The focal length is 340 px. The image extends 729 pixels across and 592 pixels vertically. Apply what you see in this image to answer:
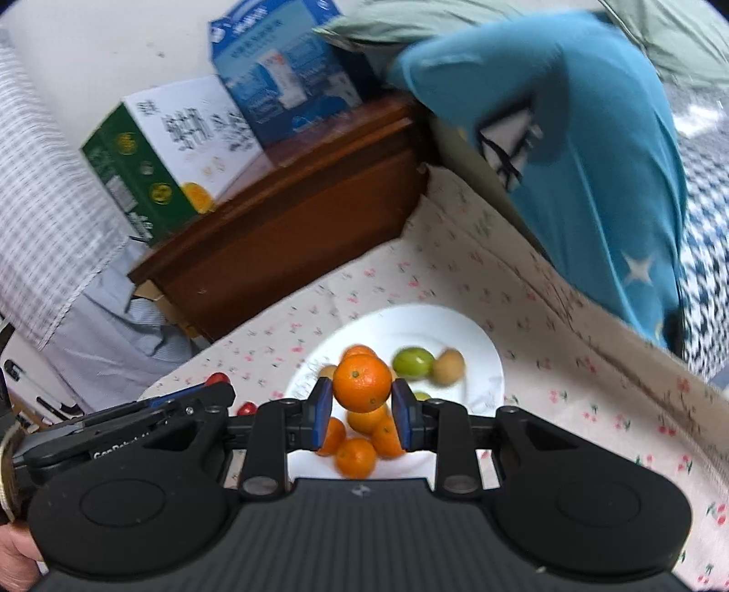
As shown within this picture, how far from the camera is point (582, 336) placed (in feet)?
0.644

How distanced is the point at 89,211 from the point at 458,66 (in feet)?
2.588

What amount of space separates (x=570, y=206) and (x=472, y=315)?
173 millimetres

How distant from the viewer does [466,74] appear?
7.42 inches

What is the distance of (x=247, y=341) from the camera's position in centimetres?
44.9

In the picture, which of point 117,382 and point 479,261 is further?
point 117,382

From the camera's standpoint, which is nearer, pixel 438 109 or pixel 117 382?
pixel 438 109

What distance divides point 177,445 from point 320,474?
8.06 inches

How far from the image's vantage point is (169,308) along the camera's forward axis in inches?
25.58

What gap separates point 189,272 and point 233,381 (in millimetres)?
186

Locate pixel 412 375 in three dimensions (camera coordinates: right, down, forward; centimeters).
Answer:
(4.2, 5.7, 27.1)

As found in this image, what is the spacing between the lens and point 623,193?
11.6 cm

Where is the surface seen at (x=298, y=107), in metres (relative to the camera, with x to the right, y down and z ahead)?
(-0.112, -0.362, 0.538)

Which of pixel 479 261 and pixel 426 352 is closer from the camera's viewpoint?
pixel 426 352

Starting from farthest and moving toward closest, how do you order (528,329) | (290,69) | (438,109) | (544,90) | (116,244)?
(116,244) > (290,69) > (438,109) > (528,329) > (544,90)

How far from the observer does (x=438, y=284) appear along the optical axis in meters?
0.365

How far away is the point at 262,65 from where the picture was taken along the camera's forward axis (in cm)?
48.2

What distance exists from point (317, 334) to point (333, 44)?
17.04 inches

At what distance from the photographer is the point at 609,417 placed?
17.8 centimetres

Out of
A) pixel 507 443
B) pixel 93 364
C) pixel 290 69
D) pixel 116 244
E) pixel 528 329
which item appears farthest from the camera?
pixel 116 244

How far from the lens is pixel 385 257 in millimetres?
434

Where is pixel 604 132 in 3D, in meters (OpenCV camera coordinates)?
(0.107, -0.076, 0.105)

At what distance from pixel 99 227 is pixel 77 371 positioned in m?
0.336
